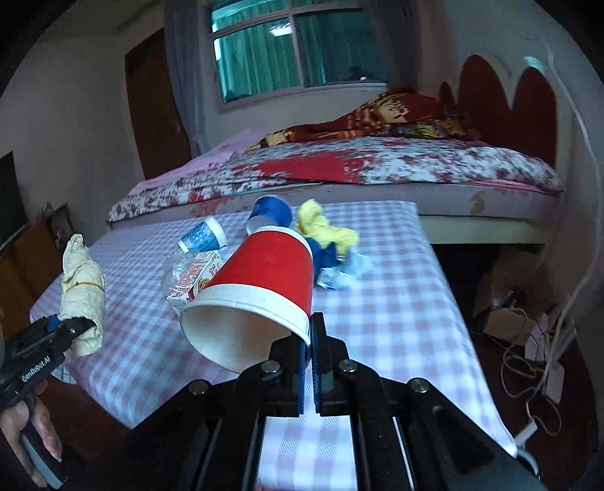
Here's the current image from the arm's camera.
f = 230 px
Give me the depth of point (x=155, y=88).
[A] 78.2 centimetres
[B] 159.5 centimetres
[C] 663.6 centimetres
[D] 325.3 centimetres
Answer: B
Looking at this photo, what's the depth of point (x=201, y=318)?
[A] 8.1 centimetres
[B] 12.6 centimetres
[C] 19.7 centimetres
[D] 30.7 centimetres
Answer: B
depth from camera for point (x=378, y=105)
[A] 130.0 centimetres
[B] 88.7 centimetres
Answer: A
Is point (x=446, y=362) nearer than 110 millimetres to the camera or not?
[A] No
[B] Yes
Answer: A
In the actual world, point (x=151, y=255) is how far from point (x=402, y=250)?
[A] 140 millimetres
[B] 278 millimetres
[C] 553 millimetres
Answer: C
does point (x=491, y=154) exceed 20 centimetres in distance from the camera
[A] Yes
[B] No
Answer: A
